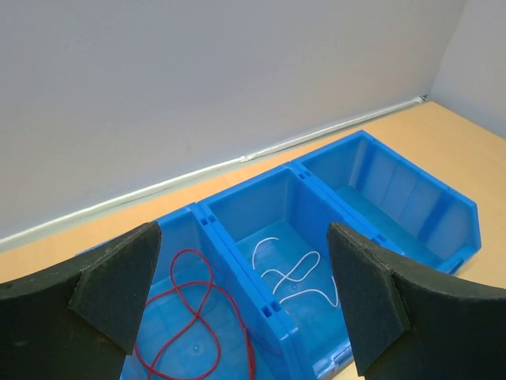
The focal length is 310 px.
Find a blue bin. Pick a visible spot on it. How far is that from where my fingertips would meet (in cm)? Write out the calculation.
Where the fingertips would meet: at (243, 228), depth ≈ 14.9 cm
Blue bin: at (419, 213), depth ≈ 46.3 cm
Forward = object depth - fingertip depth = 46.3 - 14.9 = 31.4 cm
Right of the fingertips ≈ 25.3 cm
Down from the fingertips ≈ 1.2 cm
Distance = √(forward² + right² + down²) = √(31.4² + 25.3² + 1.2²) = 40.3 cm
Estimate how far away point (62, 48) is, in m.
0.384
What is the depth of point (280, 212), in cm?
50.0
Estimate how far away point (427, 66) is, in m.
0.754
